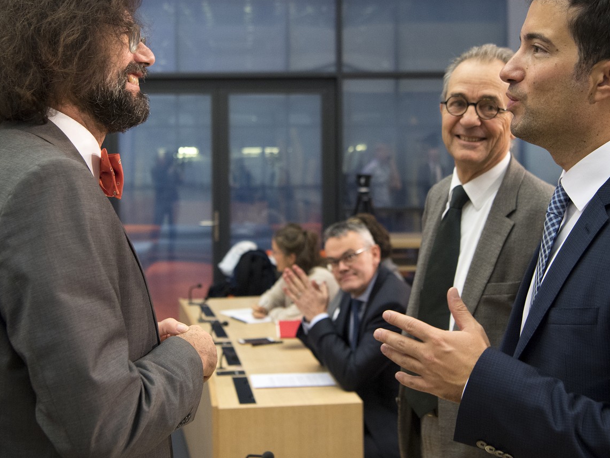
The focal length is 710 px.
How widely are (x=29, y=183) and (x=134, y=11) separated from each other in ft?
1.53

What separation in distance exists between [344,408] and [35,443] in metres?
1.82

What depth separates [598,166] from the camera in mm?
1197

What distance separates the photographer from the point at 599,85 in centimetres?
118

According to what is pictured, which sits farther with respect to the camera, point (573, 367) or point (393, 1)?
point (393, 1)

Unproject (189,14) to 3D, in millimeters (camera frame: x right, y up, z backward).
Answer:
(-1165, 2159, -7101)

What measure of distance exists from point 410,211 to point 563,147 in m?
6.08

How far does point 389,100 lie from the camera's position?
718 centimetres

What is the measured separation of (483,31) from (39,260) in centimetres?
680

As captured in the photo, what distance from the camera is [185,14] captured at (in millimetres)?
7094

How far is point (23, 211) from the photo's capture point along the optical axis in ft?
3.34

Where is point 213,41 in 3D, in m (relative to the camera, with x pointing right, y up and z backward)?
(-0.92, 1.90, -7.13)

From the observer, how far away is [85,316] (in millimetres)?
1012

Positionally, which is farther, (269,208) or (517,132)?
(269,208)

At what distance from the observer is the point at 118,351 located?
41.6 inches

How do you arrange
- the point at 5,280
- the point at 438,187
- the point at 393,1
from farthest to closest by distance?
1. the point at 393,1
2. the point at 438,187
3. the point at 5,280

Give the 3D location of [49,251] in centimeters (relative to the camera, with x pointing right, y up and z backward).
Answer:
(-36, -3, -100)

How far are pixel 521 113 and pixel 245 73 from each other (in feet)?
20.0

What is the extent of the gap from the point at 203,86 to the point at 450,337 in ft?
21.0

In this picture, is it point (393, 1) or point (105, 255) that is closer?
point (105, 255)

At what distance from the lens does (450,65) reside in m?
2.04

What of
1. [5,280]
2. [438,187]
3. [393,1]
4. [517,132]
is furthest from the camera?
[393,1]

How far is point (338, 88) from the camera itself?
7.15 meters
